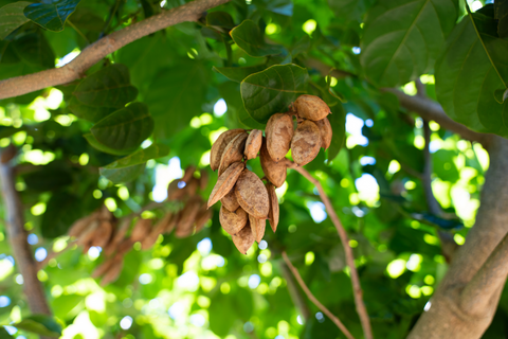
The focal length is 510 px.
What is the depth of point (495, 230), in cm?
61.8
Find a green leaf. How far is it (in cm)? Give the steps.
Location: (140, 157)
Edge pixels: (103, 167), (168, 147)
Size in the image = √((168 - 103)² + (167 - 147)²) = 68 px
Actual size ≈ 7.1 cm
Distance = focal length · actual size / size in the image = 510 · 7.1 / 68 = 53.2 cm
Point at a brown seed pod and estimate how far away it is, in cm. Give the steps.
Location: (272, 167)
Edge pixels: (262, 142), (282, 184)
Size in the image = √((282 - 262)² + (184 - 142)²) = 47 px
Actual size ≈ 3.8 cm
Distance = focal length · actual size / size in the image = 510 · 3.8 / 47 = 41.2 cm
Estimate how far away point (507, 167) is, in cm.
66.9
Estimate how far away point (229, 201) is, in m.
0.408
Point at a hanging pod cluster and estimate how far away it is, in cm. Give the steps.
Location: (271, 154)
Edge pixels: (222, 228), (315, 96)
Size in the image = √((315 - 222)² + (228 - 96)²) = 161 px
Actual size ≈ 13.0 cm
Distance = focal length · actual size / size in the image = 510 · 13.0 / 161 = 41.2 cm
